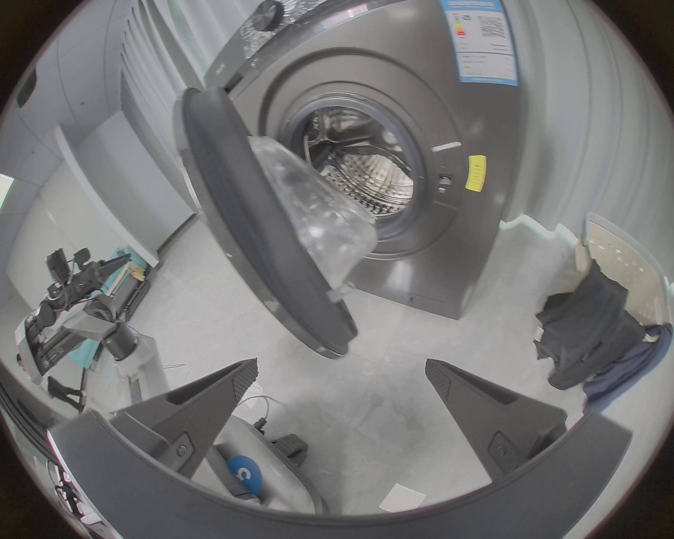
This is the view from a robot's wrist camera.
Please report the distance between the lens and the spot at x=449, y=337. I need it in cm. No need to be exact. I'd estimate 50 cm.
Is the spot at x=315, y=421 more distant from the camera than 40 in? no
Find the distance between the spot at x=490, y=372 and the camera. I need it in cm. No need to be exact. 39 cm.
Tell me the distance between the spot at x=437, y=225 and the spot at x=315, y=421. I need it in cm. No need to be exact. approx 64 cm
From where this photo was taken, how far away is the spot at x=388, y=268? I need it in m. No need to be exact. About 0.50 m from the camera.
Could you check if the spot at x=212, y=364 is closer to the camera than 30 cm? no
